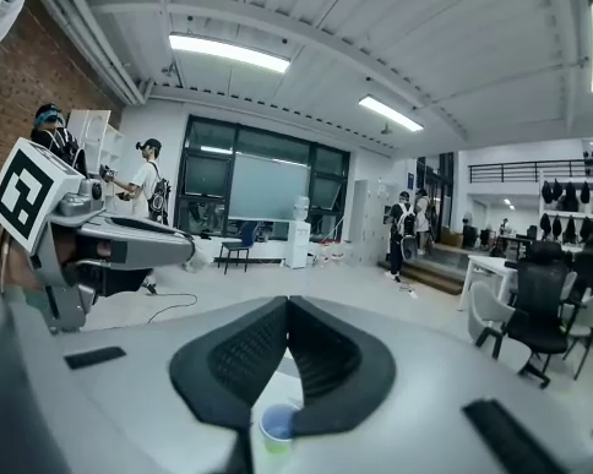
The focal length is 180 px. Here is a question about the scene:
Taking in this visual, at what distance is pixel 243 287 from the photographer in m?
2.378

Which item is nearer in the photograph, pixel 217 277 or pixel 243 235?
pixel 217 277

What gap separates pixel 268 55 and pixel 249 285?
2660 mm

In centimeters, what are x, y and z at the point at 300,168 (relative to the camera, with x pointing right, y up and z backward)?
(9.9, 145.8, -373.6)

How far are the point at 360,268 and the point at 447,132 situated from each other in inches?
123.58

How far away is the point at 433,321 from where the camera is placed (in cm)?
187.8

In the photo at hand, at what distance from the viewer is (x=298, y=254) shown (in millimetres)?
3315

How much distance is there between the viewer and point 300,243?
3.301m

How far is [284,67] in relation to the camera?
137.2cm

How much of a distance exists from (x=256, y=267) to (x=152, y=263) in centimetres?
307.8

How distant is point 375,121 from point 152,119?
4.005 m

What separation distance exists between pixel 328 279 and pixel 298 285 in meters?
0.592

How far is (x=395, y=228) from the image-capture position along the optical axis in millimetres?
3084

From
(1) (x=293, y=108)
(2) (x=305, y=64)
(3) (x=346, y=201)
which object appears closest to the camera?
(2) (x=305, y=64)

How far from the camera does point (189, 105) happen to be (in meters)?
2.340

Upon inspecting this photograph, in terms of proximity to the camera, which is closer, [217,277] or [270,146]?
[217,277]

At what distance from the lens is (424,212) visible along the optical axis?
3862 millimetres

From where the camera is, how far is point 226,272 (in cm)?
271.0

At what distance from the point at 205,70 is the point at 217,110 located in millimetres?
828

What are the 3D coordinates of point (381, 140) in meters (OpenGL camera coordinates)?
(2.023, 2.202, -3.718)

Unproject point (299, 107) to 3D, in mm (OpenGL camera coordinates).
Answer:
(69, 2259, -2733)

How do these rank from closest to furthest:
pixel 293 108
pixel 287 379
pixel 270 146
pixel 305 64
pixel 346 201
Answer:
pixel 287 379
pixel 305 64
pixel 293 108
pixel 270 146
pixel 346 201

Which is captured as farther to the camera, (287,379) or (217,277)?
(217,277)
